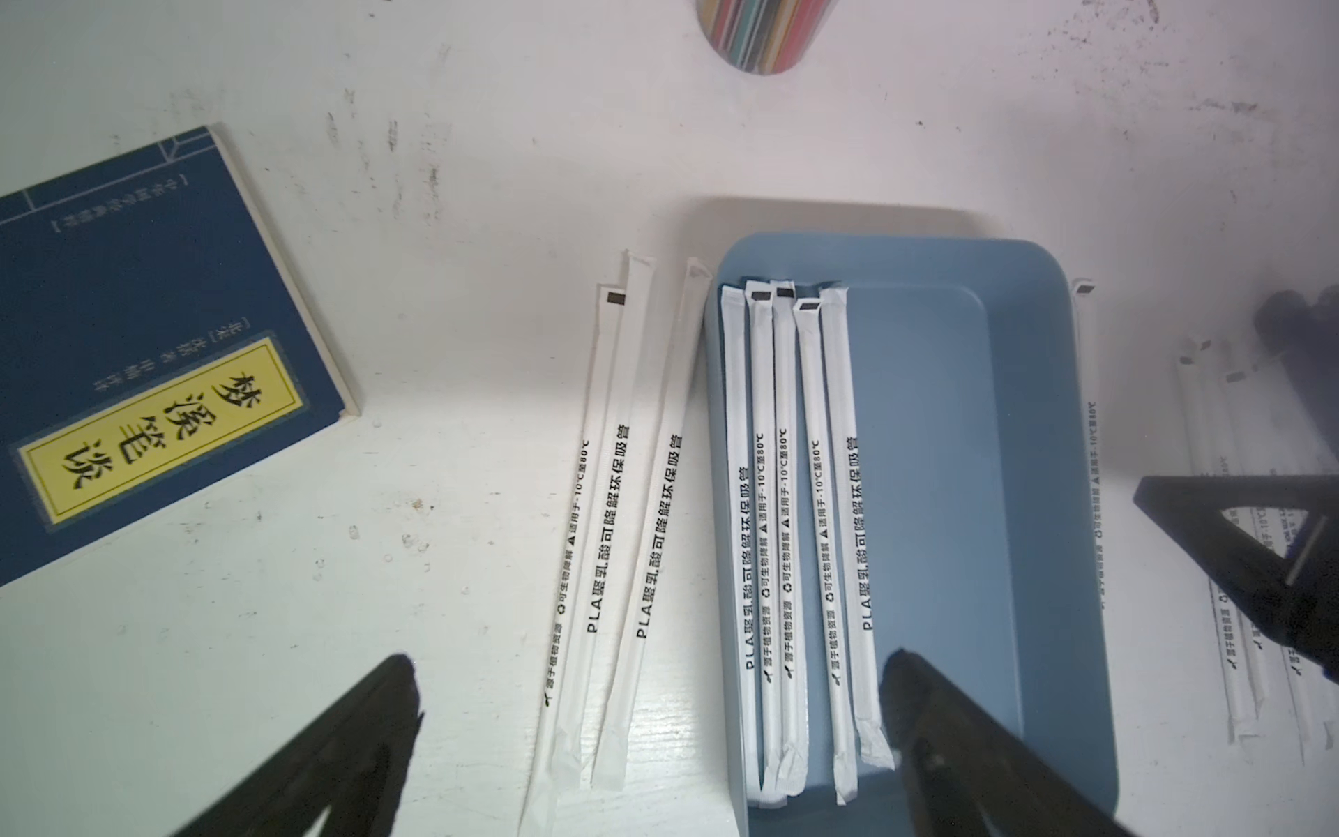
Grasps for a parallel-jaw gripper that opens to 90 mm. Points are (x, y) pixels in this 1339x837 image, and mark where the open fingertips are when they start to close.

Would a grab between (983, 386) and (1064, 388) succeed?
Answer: Yes

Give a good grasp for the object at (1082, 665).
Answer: [[845, 212], [883, 323]]

